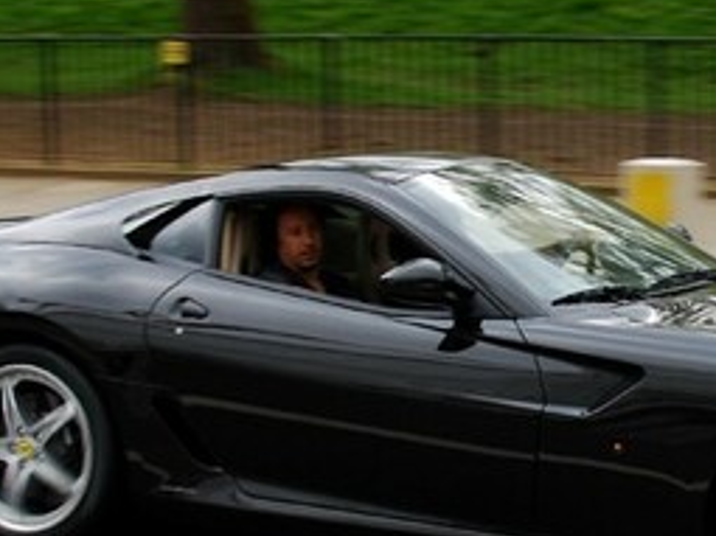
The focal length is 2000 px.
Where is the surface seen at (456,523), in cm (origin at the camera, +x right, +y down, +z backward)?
(30, 78, -616)

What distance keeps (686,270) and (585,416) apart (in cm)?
113

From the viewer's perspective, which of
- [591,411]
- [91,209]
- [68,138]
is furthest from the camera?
[68,138]

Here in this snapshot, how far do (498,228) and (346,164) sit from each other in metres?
0.70

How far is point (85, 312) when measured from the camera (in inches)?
269

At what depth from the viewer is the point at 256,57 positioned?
20479mm

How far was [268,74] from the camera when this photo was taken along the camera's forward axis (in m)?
20.7

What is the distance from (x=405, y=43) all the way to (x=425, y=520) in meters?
13.3

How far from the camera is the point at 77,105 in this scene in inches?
823

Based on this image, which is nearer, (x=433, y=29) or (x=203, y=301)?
(x=203, y=301)

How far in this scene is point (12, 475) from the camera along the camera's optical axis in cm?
704

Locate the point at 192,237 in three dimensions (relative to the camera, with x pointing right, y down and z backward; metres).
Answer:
(-0.56, -0.11, -6.91)

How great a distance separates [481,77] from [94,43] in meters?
4.13

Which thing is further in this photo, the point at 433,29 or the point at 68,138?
the point at 433,29

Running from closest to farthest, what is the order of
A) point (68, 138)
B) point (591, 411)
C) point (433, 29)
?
1. point (591, 411)
2. point (68, 138)
3. point (433, 29)

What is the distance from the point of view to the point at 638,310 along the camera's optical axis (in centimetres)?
624

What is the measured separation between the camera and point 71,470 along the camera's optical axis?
692 cm

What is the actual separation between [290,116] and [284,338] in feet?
45.4

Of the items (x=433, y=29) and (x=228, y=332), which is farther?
(x=433, y=29)

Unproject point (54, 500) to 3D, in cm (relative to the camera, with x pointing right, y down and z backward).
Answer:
(-102, 79, -696)

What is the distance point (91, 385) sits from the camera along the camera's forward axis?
6.80m

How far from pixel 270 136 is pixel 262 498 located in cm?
1360

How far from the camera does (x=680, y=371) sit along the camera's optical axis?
5.80 meters
